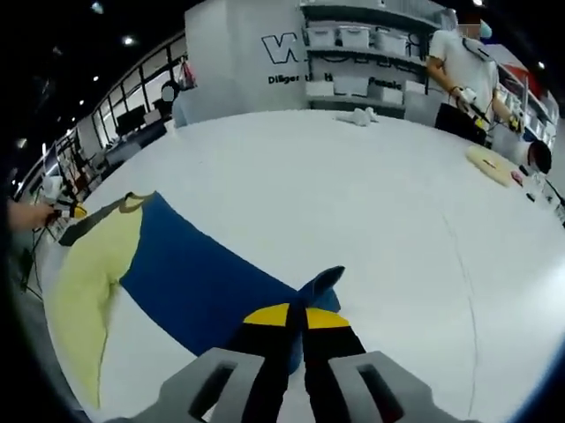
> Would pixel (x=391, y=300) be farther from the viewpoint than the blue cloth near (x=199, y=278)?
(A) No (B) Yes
A
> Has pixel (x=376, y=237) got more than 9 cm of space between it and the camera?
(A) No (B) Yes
B
